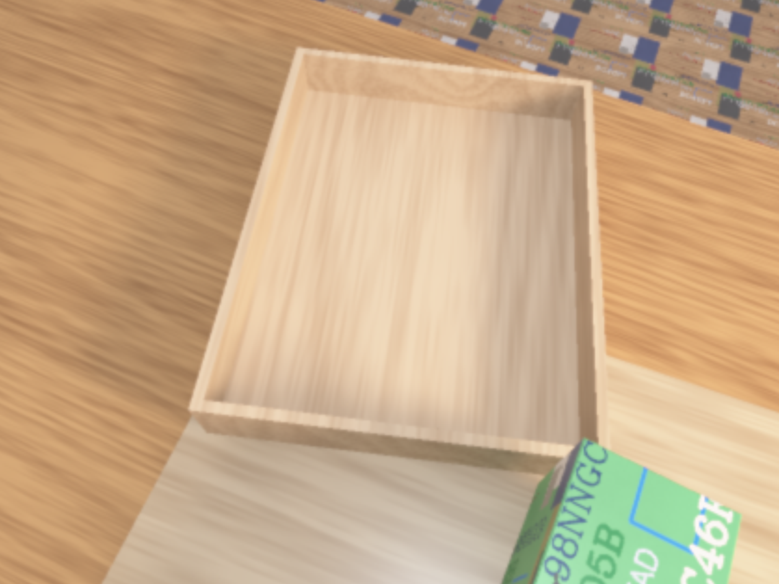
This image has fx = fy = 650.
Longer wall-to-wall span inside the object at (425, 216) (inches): 9
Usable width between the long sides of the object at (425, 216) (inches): 7
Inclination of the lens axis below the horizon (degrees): 63
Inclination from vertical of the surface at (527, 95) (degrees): 0
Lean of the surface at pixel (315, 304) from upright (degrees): 90
